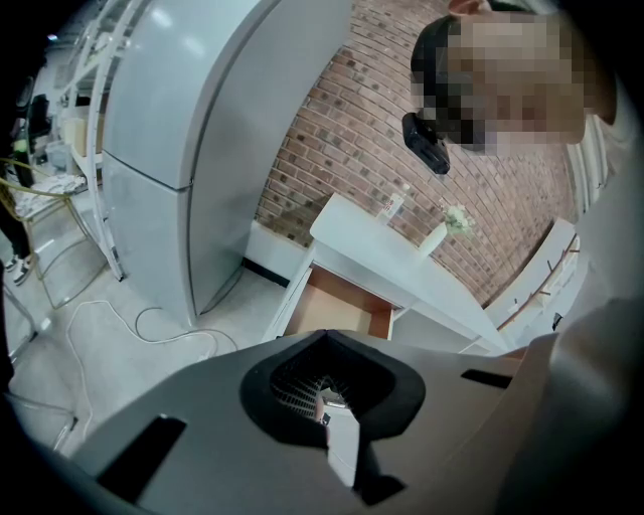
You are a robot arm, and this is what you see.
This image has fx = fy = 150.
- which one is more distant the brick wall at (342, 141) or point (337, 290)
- The brick wall at (342, 141)
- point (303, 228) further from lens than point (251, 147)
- Yes
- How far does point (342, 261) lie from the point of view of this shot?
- 0.332 m
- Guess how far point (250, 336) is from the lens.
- 0.721 m
